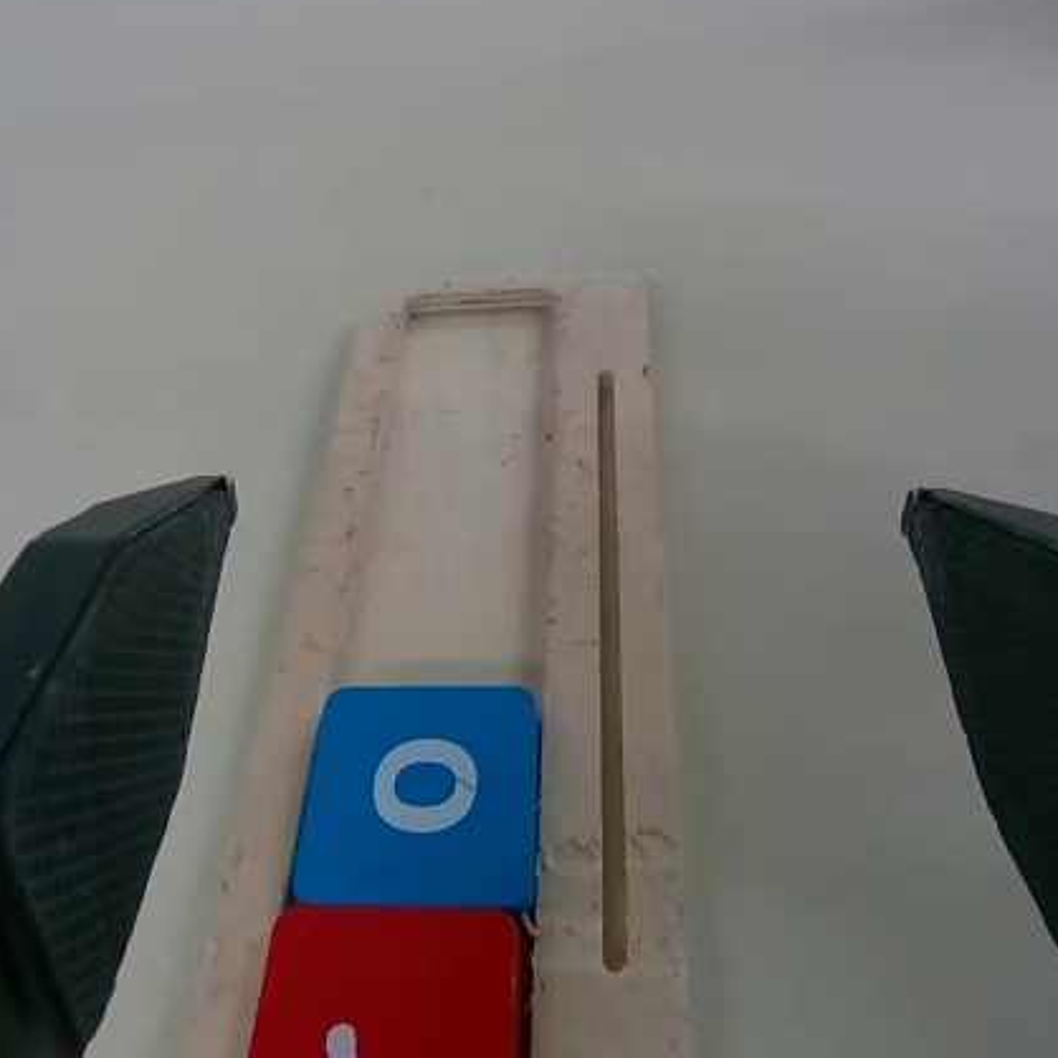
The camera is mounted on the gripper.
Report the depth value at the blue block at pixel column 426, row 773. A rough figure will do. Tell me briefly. 5 inches.
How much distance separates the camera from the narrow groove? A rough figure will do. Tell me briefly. The depth is 5 inches.
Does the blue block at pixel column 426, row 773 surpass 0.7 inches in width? Yep.
